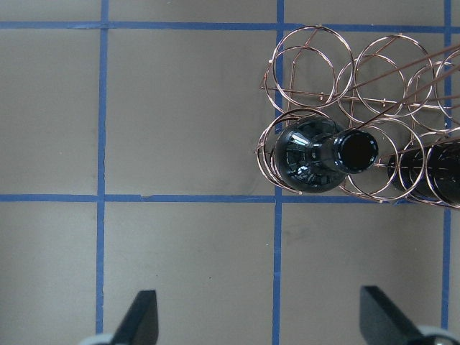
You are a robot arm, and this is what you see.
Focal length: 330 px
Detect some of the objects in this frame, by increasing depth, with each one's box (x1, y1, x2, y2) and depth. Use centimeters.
1. dark glass bottle: [275, 115, 378, 193], 25.7 cm
2. dark glass bottle: [387, 142, 460, 204], 33.3 cm

